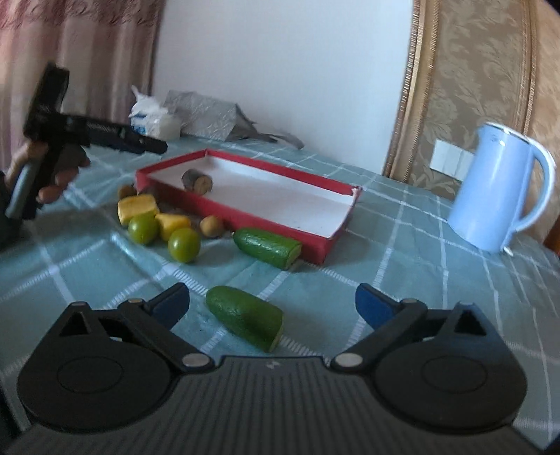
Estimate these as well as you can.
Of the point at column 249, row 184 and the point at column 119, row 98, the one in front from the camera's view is the point at column 249, row 184.
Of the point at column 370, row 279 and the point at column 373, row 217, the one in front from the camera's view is the point at column 370, row 279.
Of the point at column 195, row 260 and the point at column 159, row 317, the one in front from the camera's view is the point at column 159, row 317.
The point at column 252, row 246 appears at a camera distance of 10.6 in.
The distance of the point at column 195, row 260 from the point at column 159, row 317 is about 6.6 in.
